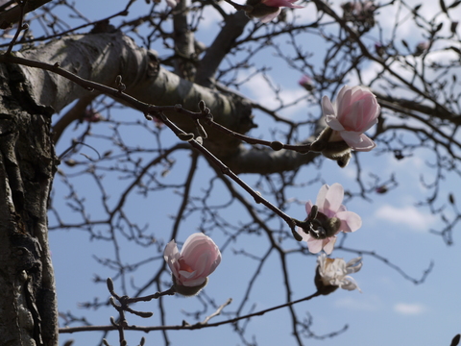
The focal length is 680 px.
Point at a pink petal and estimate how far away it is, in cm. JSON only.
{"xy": [172, 257], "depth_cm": 55.2}
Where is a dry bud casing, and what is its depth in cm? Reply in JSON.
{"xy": [331, 148], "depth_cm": 51.5}
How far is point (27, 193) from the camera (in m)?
0.56
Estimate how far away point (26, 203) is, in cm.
55.5
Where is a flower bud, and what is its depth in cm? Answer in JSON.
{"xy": [192, 262], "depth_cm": 55.4}
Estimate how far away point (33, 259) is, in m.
0.52
